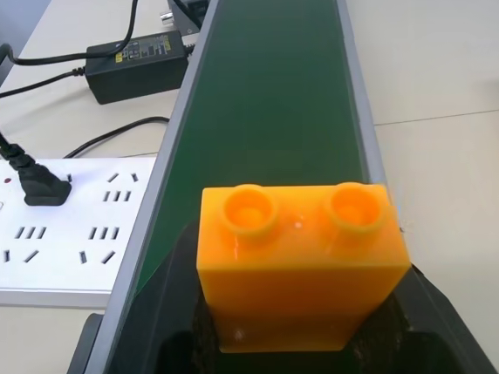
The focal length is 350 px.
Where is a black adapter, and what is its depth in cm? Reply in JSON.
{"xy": [138, 56], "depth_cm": 30.3}
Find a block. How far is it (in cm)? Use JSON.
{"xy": [300, 261], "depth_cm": 5.9}
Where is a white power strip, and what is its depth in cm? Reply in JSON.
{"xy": [46, 230], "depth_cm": 19.7}
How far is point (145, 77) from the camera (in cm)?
30.5
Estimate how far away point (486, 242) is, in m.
0.195
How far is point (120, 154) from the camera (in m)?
0.275
